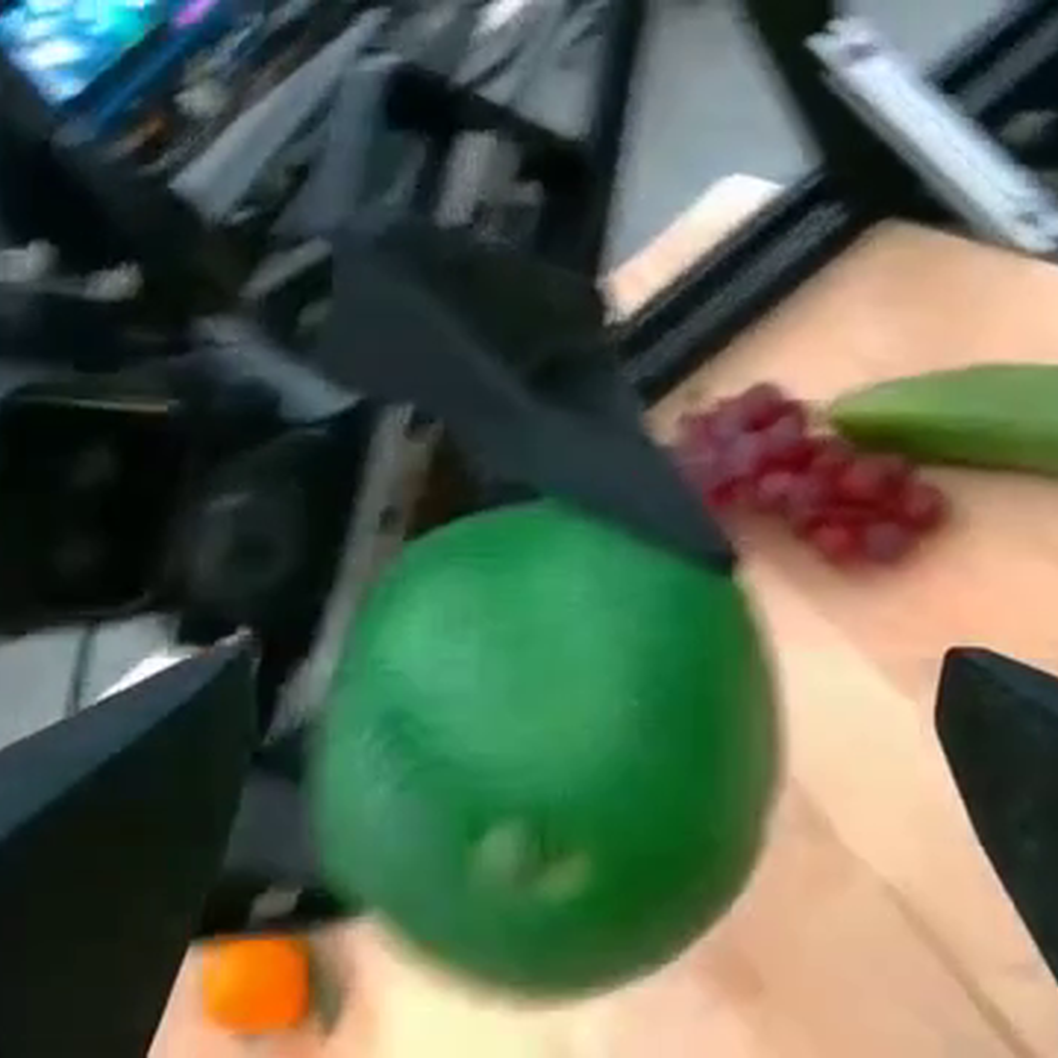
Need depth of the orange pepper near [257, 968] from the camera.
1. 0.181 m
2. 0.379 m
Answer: 2. 0.379 m
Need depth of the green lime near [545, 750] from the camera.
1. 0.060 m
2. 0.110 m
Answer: 2. 0.110 m
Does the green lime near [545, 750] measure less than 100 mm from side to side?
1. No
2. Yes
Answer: 2. Yes
